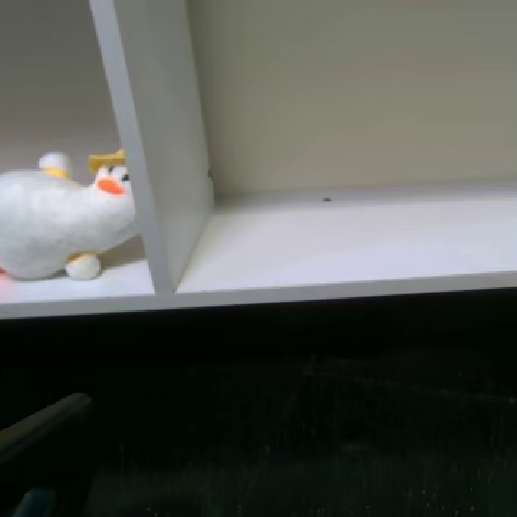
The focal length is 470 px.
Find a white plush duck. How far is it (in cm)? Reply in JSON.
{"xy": [53, 221], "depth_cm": 31.5}
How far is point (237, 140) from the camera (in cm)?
45.5
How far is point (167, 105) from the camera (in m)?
0.325
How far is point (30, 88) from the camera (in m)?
0.404
